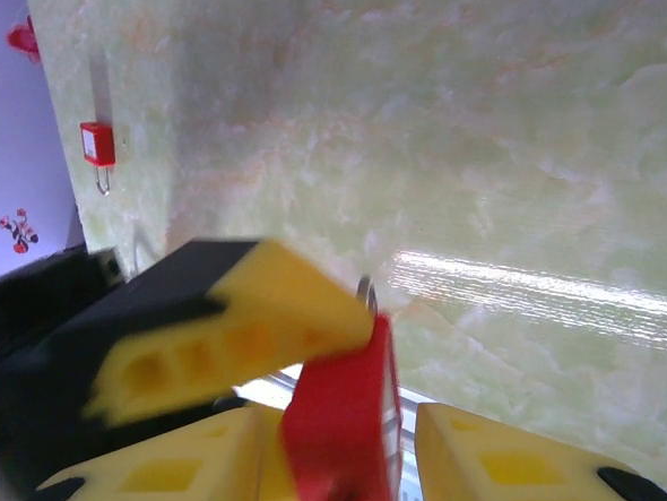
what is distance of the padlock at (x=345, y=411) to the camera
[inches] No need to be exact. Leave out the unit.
3
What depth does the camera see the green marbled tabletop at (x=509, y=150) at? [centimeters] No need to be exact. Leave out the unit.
24
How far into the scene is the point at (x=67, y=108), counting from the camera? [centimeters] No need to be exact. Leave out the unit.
57
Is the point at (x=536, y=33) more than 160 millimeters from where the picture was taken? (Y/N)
Y
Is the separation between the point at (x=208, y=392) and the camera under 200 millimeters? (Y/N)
Y
